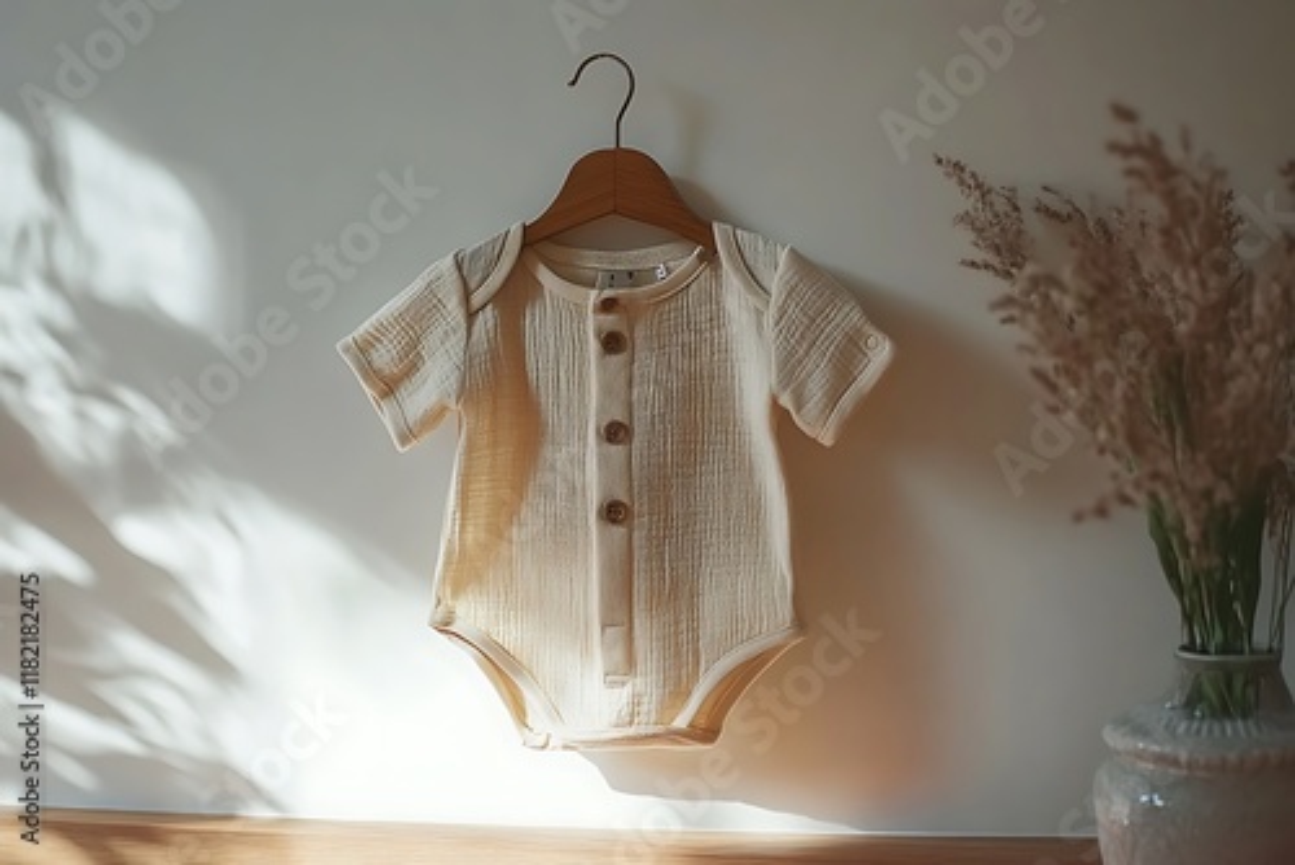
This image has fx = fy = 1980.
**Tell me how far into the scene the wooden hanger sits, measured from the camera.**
The depth is 1.46 metres.

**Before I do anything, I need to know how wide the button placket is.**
0.03 metres or so.

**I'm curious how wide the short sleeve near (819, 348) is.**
It measures about 0.08 metres.

